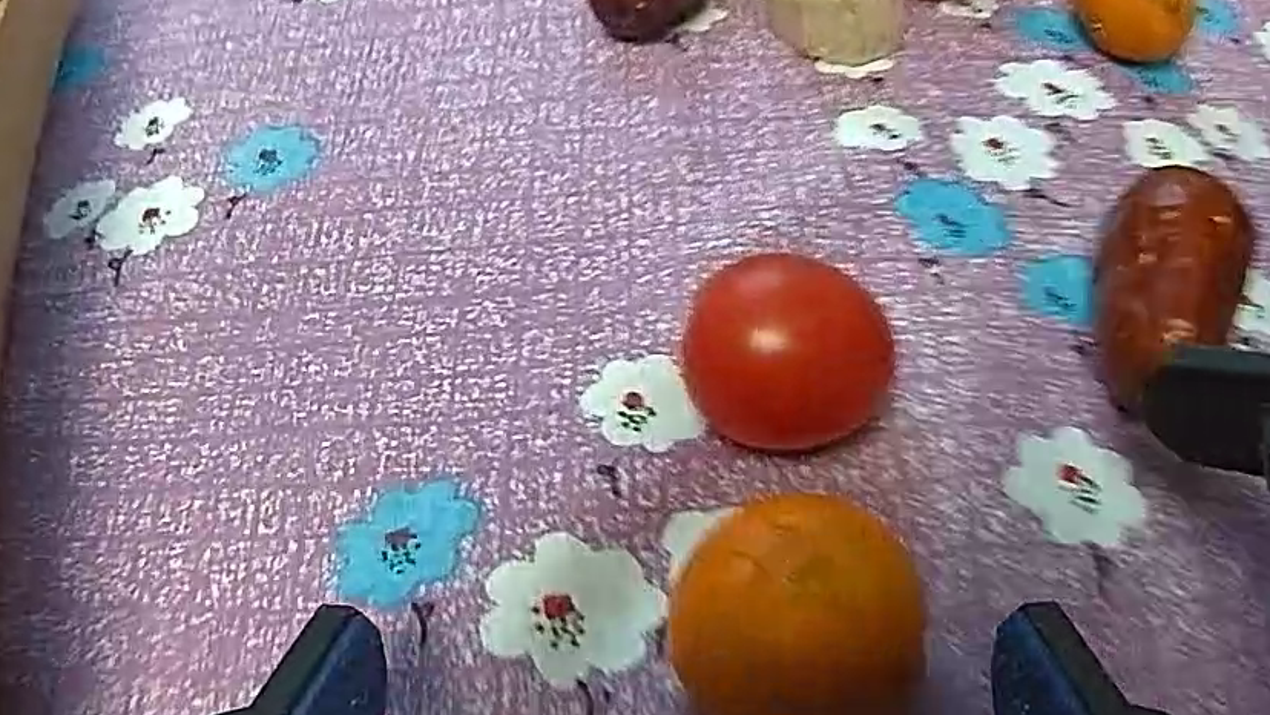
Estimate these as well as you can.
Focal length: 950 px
Which way should the date slide to get farther from the centre of the photo, right or left?
right

If a detector's box for the date landed squarely on the red tomato located at <789, 352>, is the box displaced to the right or left of where it belongs?
left

